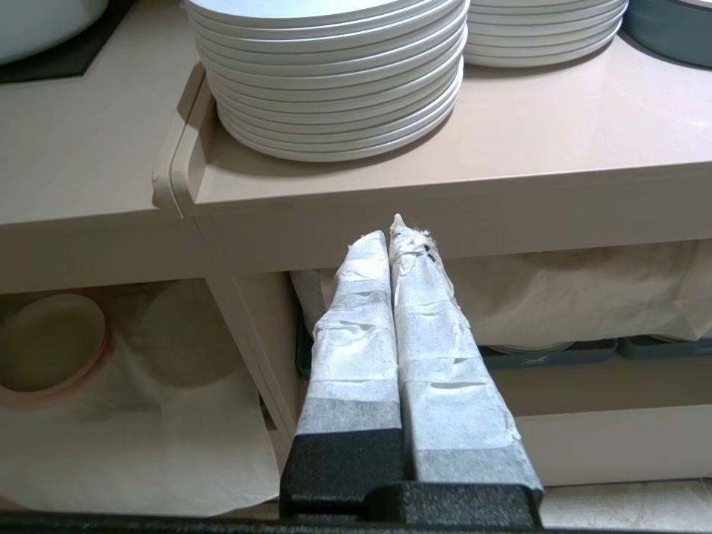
the point at column 621, row 71 vs the point at column 32, row 388 nearer	The point at column 621, row 71.
the point at column 15, row 38 range from camera	587 millimetres.
depth reading for the point at column 181, row 380	751 millimetres.
est. distance the point at column 185, row 347 to the point at column 181, row 380	58 millimetres.
viewer distance to the point at column 475, row 86	473 millimetres.
straight-line distance the point at column 15, row 38 to the point at column 32, row 388	532 millimetres.
distance between the point at column 210, row 262 and the point at column 475, row 86	312 millimetres.
the point at column 210, row 262 depth estimate	449 millimetres.
